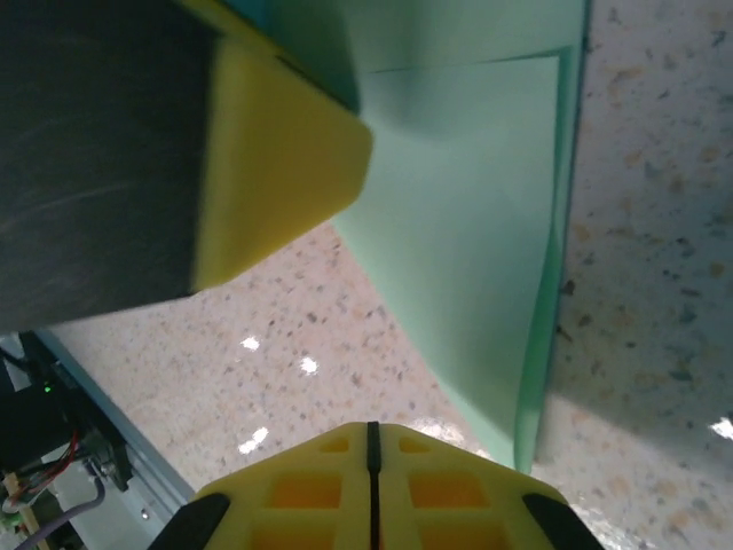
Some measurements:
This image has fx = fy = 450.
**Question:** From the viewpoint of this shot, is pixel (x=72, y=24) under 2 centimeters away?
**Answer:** No

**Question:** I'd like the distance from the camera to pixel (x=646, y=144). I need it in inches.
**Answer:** I'd say 2.8 inches.

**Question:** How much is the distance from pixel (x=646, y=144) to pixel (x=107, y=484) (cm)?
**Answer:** About 55.1 centimeters, straight-line.

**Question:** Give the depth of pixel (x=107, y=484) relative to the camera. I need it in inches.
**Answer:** About 18.1 inches.

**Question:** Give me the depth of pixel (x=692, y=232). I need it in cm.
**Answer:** 7.2 centimeters or so.

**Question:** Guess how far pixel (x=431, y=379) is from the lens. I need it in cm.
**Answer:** It's roughly 12.0 centimeters from the lens.

